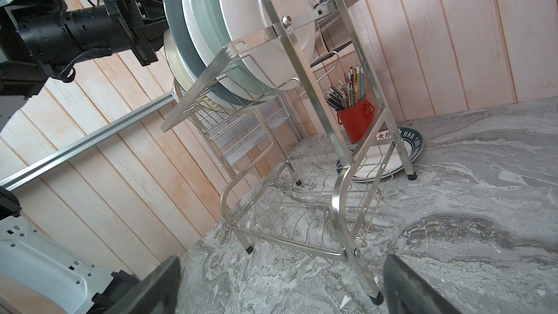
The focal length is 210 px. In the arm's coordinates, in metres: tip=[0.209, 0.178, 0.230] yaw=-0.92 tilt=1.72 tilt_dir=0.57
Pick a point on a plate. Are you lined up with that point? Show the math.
Plate: pixel (246, 19)
Spot straight below the gripper: below the picture
Offset right in the picture ≈ 0.039 m
Offset up in the picture ≈ 0.174 m
Picture right, in the arm's axes = (cos(yaw), sin(yaw)) = (cos(-0.92), sin(-0.92)) = (0.606, -0.796)
Picture up, in the arm's axes = (-sin(yaw), cos(yaw)) = (0.796, 0.606)
Move = offset right · picture right + offset up · picture up = 0.039 · (0.606, -0.796) + 0.174 · (0.796, 0.606) = (0.162, 0.074) m
Goal = tip + move = (0.209, 0.178) + (0.162, 0.074) = (0.371, 0.252) m
Distance to move = √(0.162² + 0.074²) = 0.178 m
Lined up (within 0.02 m)? 0.178 ≥ 0.02, so no
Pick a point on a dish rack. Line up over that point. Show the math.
Dish rack: pixel (306, 211)
Spot straight below the gripper: below the picture
Offset right in the picture ≈ -0.051 m
Offset up in the picture ≈ 0.363 m
Picture right, in the arm's axes = (cos(yaw), sin(yaw)) = (cos(-0.92), sin(-0.92)) = (0.606, -0.796)
Picture up, in the arm's axes = (-sin(yaw), cos(yaw)) = (0.796, 0.606)
Move = offset right · picture right + offset up · picture up = -0.051 · (0.606, -0.796) + 0.363 · (0.796, 0.606) = (0.258, 0.261) m
Goal = tip + move = (0.209, 0.178) + (0.258, 0.261) = (0.467, 0.439) m
Distance to move = √(0.258² + 0.261²) = 0.367 m
Lined up already (within 0.02 m)? 0.367 ≥ 0.02, so no
